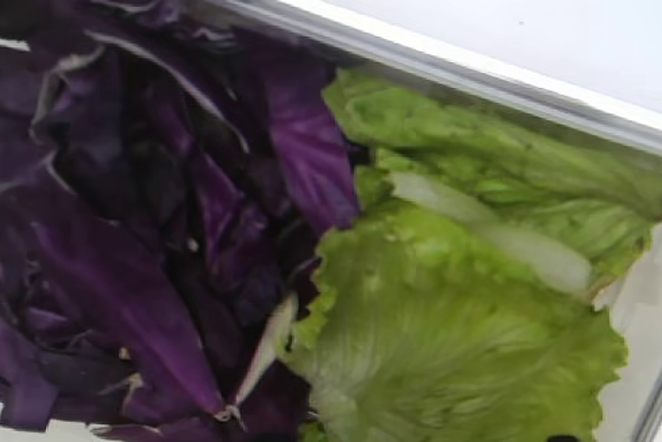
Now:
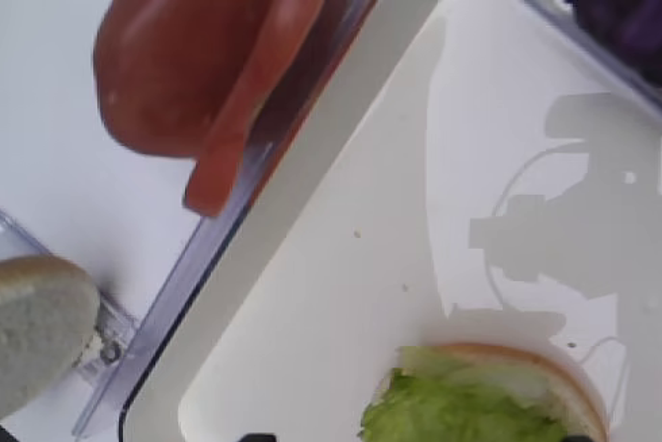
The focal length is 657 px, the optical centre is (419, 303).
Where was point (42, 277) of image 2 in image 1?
out of view
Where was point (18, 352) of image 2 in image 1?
out of view
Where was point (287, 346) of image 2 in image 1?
out of view
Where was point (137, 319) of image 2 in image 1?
out of view
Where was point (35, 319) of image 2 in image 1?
out of view
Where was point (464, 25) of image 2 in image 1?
out of view
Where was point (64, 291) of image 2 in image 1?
out of view
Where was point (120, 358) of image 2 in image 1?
out of view
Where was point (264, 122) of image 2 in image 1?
out of view
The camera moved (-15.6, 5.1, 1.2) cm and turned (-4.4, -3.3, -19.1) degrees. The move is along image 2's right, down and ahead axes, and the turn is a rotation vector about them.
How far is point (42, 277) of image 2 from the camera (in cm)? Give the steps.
Same point in image 1: out of view, so can't triangulate
Depth by eye ≈ 23.9 cm
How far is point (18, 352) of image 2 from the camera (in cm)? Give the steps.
Same point in image 1: out of view, so can't triangulate
Depth by eye ≈ 24.7 cm
